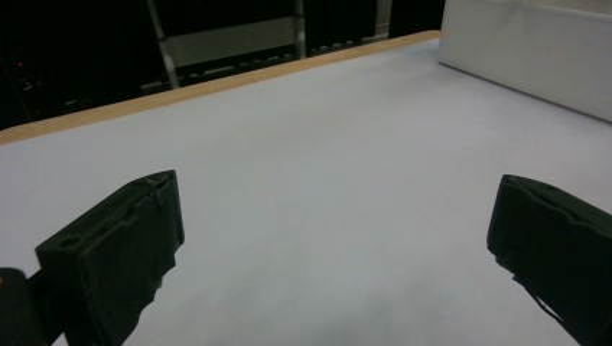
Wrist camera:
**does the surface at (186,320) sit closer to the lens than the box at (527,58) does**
Yes.

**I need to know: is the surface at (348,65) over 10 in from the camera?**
Yes.

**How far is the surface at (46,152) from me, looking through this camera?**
Roughly 30 cm.

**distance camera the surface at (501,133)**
Roughly 31 cm.

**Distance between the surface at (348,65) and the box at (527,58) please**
Roughly 22 cm.

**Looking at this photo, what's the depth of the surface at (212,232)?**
Roughly 22 cm.

